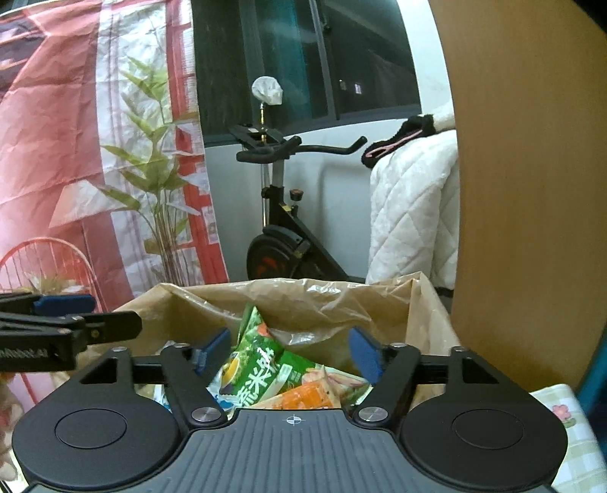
real distance pixel 287,326 to pixel 474,163 - 35.5 centimeters
pixel 233,119 depth from viewpoint - 149.0 centimeters
distance camera to pixel 519,200 - 30.5 centimeters
pixel 332,133 camera range - 116.6 centimeters
nearest pick (pixel 287,326, pixel 78,101) - Pixel 287,326
closest to lens, pixel 240,200 or pixel 474,163 - Pixel 474,163
